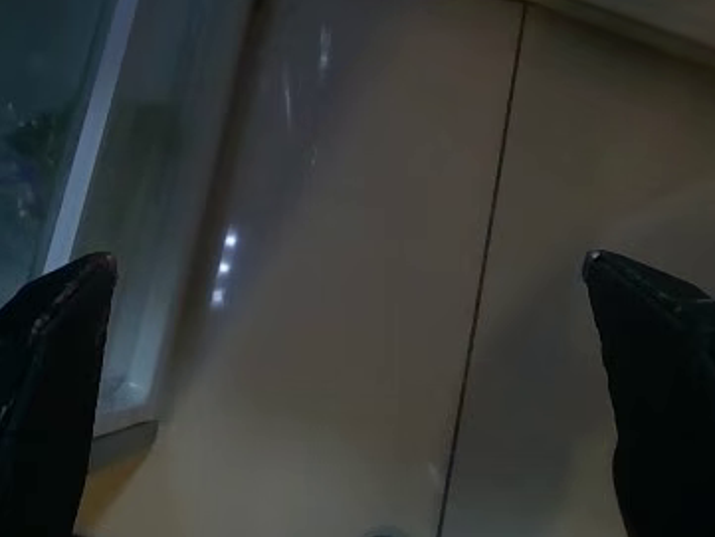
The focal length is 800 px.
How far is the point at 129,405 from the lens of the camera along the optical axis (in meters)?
0.59

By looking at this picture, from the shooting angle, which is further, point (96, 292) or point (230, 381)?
point (230, 381)

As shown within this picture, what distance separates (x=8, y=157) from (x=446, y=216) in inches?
14.97

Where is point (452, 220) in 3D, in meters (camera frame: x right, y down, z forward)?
(0.086, -0.044, 0.732)

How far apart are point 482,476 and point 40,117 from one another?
477 millimetres

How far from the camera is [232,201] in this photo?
0.71 m

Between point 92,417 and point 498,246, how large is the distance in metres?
0.66

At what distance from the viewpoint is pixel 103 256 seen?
0.344ft

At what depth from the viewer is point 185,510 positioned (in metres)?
0.68

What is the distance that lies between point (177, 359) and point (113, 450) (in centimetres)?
12.7

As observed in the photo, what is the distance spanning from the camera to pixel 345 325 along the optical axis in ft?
2.32

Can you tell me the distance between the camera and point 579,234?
746 mm

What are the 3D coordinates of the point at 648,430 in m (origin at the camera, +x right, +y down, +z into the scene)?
(0.033, 0.018, 0.094)

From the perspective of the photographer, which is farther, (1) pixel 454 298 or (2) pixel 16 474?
(1) pixel 454 298

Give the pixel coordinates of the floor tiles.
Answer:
(359, 248)

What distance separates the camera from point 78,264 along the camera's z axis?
0.324ft

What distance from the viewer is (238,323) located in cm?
69.5

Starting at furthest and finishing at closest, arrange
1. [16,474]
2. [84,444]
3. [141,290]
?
[141,290], [84,444], [16,474]
